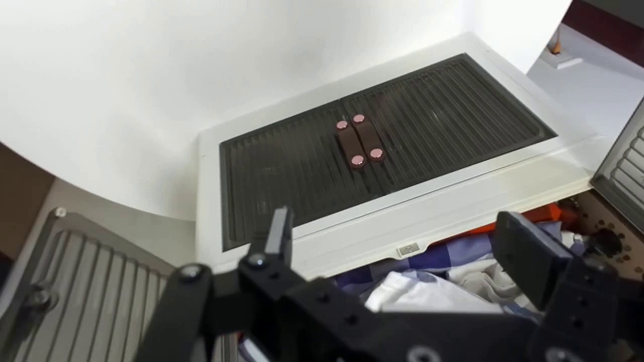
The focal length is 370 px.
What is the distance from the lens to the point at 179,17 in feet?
1.502

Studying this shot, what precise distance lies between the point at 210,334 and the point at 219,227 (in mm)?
363

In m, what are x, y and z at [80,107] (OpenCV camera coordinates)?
(-0.339, -0.103, 0.513)

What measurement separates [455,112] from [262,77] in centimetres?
27.2

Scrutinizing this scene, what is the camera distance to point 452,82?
19.59 inches

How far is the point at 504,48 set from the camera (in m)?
0.587

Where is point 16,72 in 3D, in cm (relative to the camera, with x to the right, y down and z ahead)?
(-38.8, -13.8, 46.6)

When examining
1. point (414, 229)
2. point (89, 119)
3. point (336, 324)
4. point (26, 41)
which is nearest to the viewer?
point (336, 324)

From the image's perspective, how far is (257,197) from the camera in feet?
1.539

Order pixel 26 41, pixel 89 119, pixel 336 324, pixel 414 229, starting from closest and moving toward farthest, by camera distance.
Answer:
1. pixel 336 324
2. pixel 414 229
3. pixel 26 41
4. pixel 89 119

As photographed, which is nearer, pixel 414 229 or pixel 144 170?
pixel 414 229

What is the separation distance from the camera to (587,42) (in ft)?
3.198

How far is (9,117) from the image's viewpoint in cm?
50.3

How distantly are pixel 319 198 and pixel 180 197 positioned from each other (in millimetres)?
346

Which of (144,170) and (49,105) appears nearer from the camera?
(49,105)

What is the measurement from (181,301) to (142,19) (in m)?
0.464

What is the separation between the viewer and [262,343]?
0.111 metres

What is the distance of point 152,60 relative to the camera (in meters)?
0.488

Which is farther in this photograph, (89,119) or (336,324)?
(89,119)

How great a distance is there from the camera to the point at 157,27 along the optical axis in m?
0.462

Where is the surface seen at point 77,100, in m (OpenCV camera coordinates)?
(-0.338, -0.112, 0.506)

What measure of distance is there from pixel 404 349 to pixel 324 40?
1.642ft

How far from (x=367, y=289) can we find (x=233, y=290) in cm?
34.4
